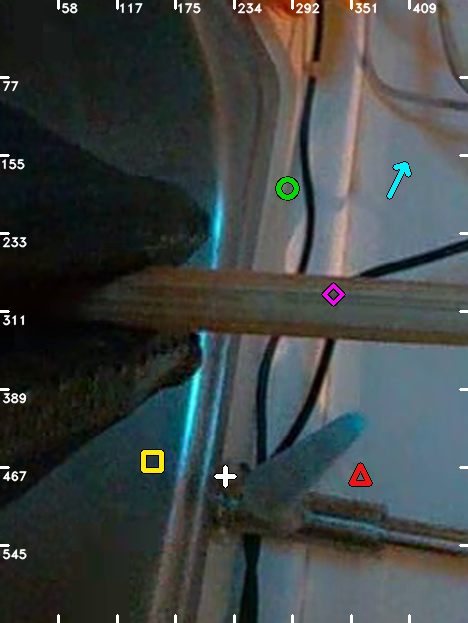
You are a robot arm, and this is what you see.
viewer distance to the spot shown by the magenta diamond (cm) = 8.1
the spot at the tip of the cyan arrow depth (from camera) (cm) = 46.3
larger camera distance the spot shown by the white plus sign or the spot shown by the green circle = spot shown by the green circle
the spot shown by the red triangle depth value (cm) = 41.2
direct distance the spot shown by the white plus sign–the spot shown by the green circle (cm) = 18.5
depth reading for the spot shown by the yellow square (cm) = 36.5
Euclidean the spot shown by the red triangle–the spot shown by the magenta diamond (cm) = 34.8
